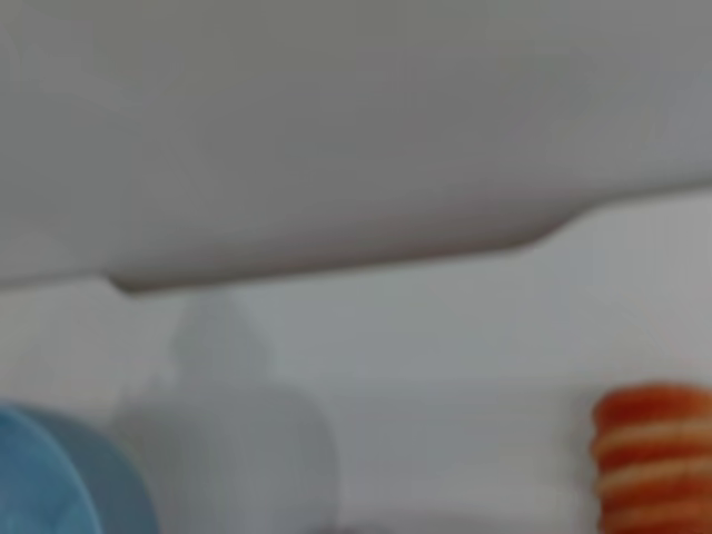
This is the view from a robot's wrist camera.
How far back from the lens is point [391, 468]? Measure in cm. 35.4
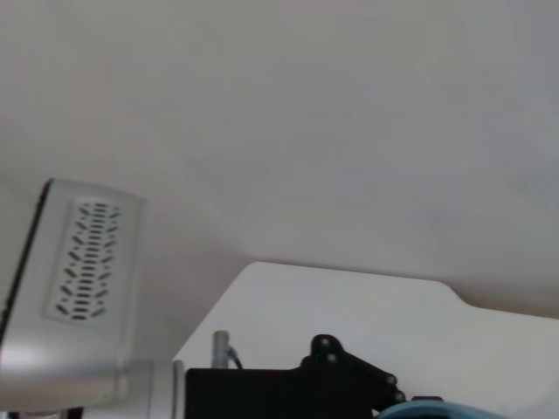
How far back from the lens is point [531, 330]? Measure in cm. 45.1
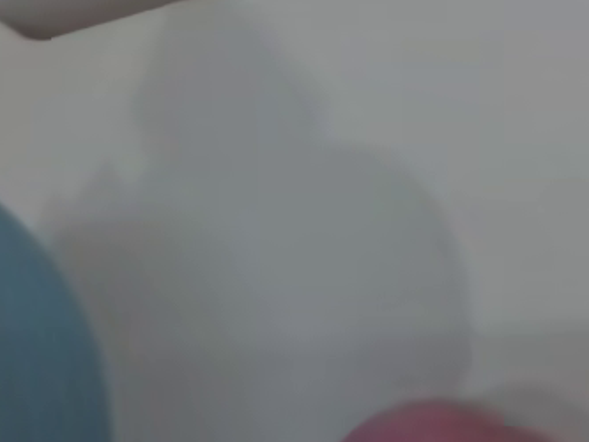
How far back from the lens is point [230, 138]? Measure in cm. 35.9
